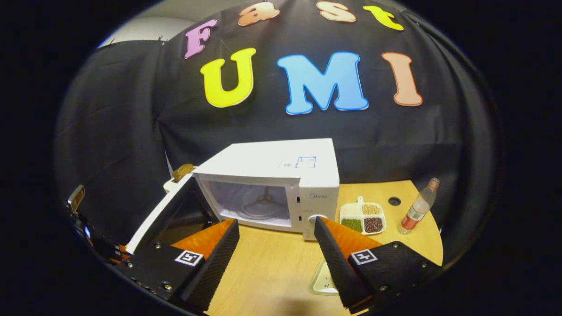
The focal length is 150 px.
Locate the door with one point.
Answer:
[163, 215]

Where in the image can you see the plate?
[320, 280]

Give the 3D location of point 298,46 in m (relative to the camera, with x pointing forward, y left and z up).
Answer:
(0.447, -0.076, 0.515)

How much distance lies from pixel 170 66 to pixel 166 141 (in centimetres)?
56.4

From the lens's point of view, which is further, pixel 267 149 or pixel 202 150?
pixel 202 150

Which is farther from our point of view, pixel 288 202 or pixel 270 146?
pixel 270 146

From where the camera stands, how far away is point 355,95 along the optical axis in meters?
0.47

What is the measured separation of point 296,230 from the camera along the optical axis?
40.3 centimetres

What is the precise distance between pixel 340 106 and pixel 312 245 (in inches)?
21.72

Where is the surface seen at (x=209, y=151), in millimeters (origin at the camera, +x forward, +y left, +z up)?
(737, 382, 41)

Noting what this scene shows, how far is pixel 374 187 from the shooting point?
21.84 inches

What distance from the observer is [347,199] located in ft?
1.73

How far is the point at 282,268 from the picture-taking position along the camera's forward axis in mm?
298

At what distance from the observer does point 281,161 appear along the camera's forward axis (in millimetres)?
404

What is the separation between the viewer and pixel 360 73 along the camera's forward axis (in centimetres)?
43.2

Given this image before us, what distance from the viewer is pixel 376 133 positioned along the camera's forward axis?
500 millimetres

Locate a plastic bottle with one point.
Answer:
(416, 210)

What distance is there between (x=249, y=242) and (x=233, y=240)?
1.184ft

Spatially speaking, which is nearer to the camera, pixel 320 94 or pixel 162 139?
pixel 320 94

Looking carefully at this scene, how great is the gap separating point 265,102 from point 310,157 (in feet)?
1.12
